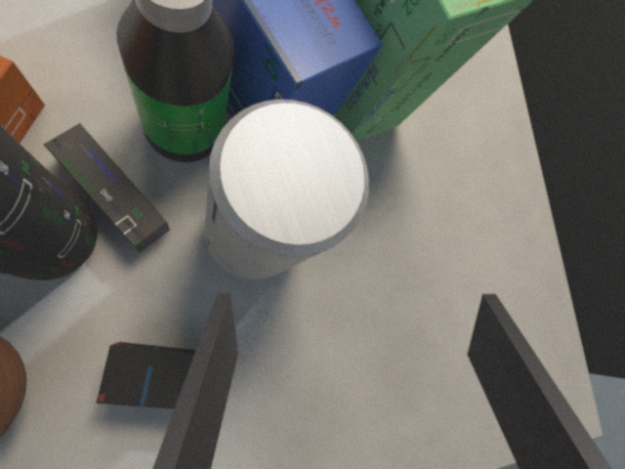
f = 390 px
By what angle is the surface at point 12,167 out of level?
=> about 90°
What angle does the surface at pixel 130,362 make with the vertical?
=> about 90°
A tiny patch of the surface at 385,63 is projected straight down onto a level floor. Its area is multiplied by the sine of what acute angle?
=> about 0°
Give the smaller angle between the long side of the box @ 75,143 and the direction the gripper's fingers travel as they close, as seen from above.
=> about 47°
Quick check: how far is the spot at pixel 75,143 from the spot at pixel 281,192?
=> about 15.1 cm
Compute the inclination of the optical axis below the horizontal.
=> about 70°
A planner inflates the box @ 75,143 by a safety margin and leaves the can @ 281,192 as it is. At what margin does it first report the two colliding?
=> about 2.1 cm
